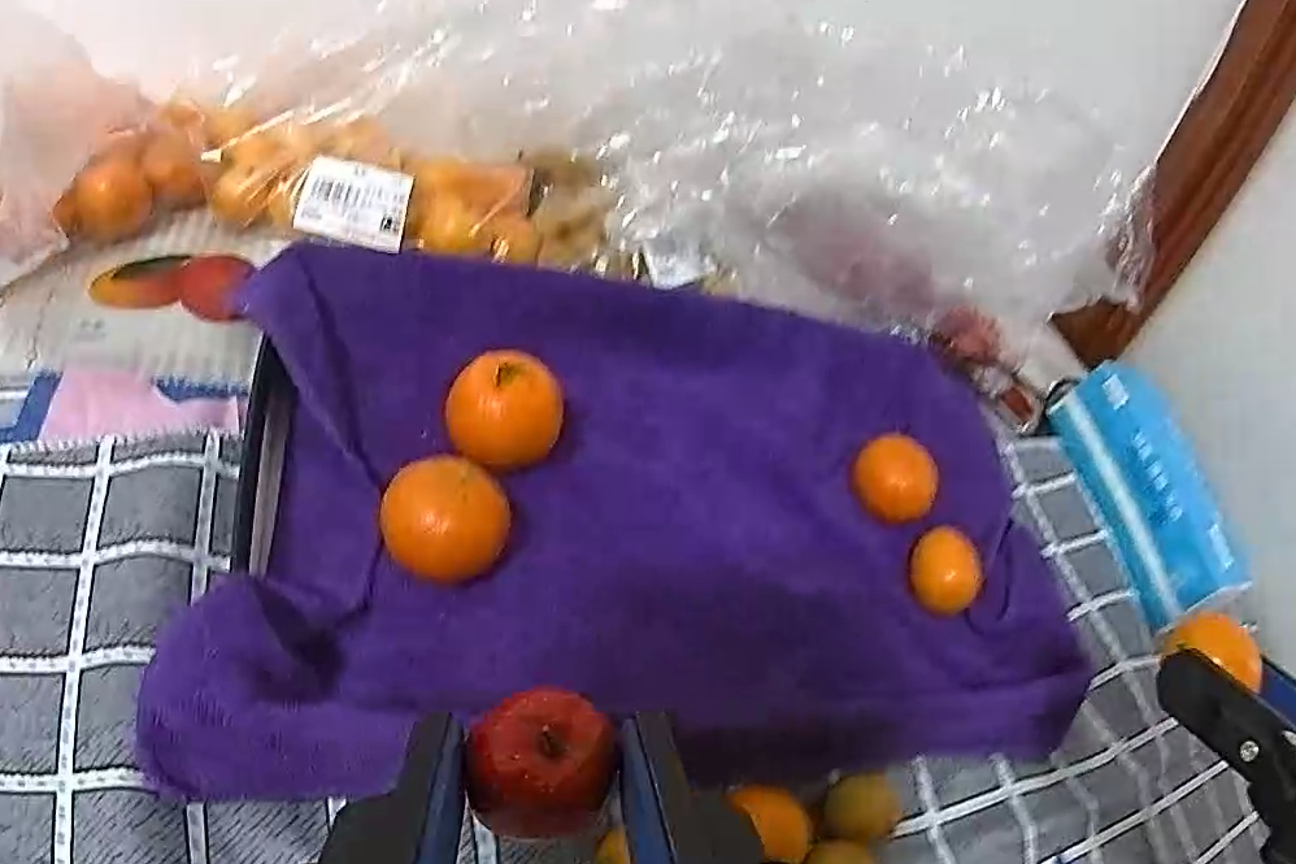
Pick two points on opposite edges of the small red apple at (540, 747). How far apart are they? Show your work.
Physical size ≈ 2.3 cm
Edges: (540, 687), (540, 837)
Size in pixels = 837 − 687 = 150 px
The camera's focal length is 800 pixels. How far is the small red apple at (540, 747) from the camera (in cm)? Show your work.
Depth = focal length × physical size / size in pixels = 800 × 2.3 / 150 = 12.3 cm
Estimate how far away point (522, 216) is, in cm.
37.8
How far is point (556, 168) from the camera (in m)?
0.385
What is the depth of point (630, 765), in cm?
10.9
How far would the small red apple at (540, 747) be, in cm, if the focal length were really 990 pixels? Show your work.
Depth = focal length × physical size / size in pixels = 990 × 2.3 / 150 = 15.2 cm
